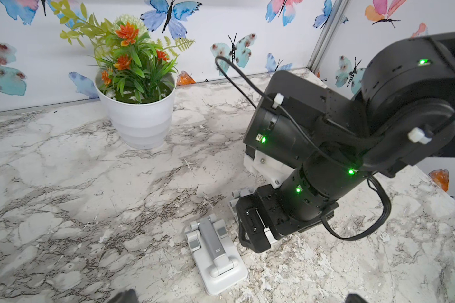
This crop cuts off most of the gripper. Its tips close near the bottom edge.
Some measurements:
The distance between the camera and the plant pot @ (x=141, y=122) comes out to 36.8 cm.
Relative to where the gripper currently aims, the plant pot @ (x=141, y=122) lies 16.0 cm to the left and 0.2 cm up.
